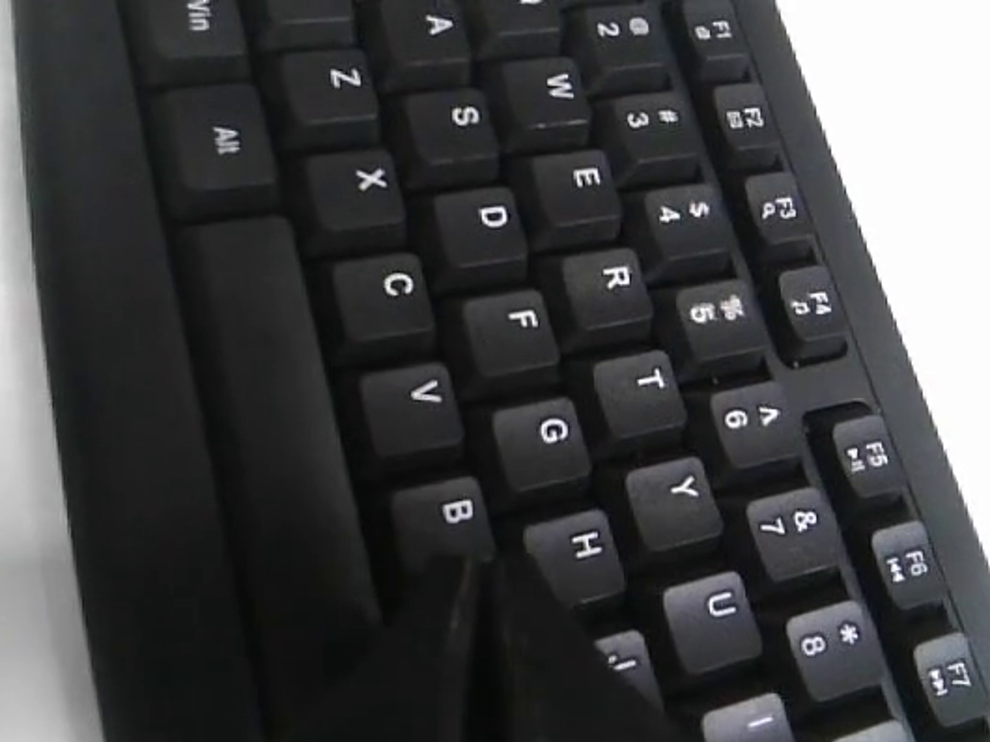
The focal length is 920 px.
[request] How far forward of the tool tip is the keyboard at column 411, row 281, along the tool axis?
[1] 0.047m
[2] 0.027m
[reply] 1
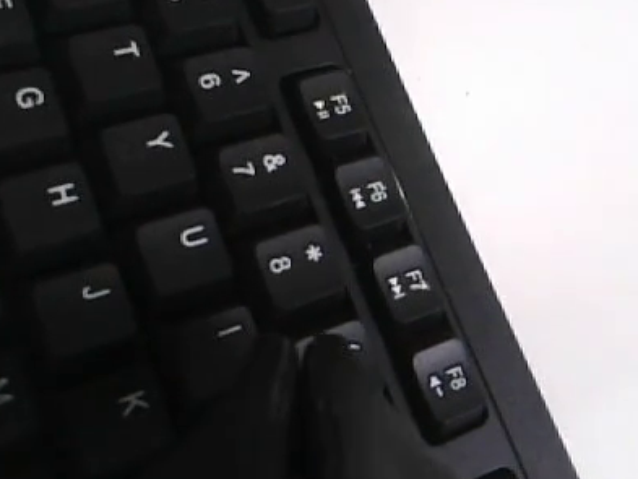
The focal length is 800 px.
[request] How far forward of the tool tip is the keyboard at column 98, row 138, along the tool axis?
[1] 0.019m
[2] 0.039m
[reply] 2
